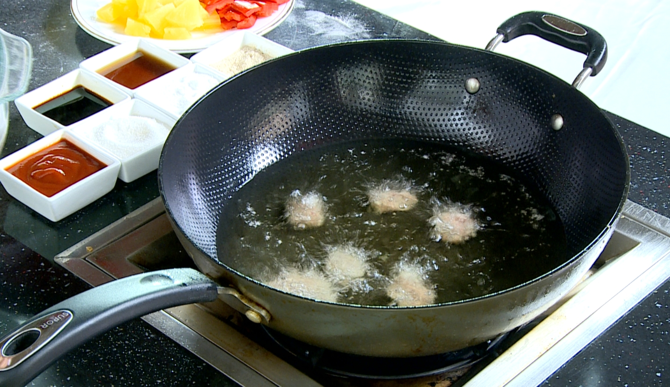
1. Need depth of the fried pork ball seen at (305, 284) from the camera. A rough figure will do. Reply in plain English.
Estimated at 682 millimeters.
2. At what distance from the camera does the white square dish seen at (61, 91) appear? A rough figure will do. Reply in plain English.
Somewhere near 864 millimeters.
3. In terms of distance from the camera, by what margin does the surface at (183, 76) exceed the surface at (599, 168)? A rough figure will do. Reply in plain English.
147 millimeters, approximately.
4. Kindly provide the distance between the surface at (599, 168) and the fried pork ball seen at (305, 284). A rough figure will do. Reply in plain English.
About 239 millimeters, straight-line.
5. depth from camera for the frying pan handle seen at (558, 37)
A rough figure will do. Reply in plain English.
I'd say 787 millimeters.
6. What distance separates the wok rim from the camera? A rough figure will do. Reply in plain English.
559 millimeters, roughly.
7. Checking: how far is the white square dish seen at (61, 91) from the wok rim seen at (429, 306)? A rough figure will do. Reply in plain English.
Best guess: 450 millimeters.
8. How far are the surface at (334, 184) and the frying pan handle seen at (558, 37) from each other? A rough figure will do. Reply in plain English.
The distance is about 215 millimeters.
